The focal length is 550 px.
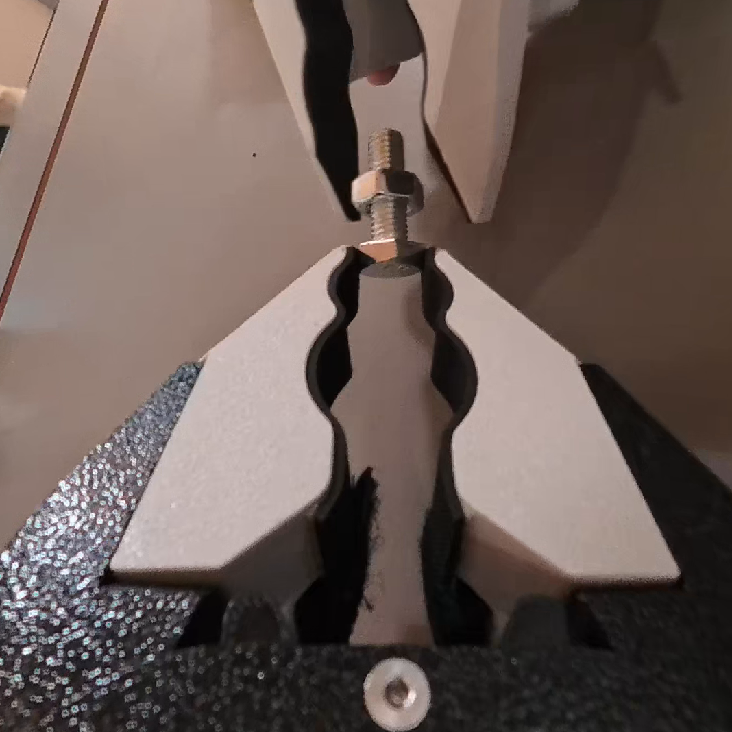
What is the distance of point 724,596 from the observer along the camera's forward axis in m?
0.063

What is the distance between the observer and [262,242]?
0.735 ft

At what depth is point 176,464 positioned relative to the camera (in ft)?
0.260

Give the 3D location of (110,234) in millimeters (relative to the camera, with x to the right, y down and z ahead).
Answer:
(-152, -82, 330)

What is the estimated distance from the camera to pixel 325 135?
0.146 metres

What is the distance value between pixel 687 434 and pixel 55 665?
0.356ft

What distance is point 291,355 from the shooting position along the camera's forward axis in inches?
3.84

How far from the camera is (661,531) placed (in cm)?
6.9

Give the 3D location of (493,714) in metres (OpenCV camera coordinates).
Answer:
(0.011, 0.030, 0.051)

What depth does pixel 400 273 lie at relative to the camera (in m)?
0.144

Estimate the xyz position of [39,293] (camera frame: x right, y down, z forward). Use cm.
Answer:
(-22.0, -5.3, 38.1)

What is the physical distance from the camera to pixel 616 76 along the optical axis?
5.34 inches

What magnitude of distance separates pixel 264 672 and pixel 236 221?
0.215m

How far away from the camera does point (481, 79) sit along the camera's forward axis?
10.7 centimetres
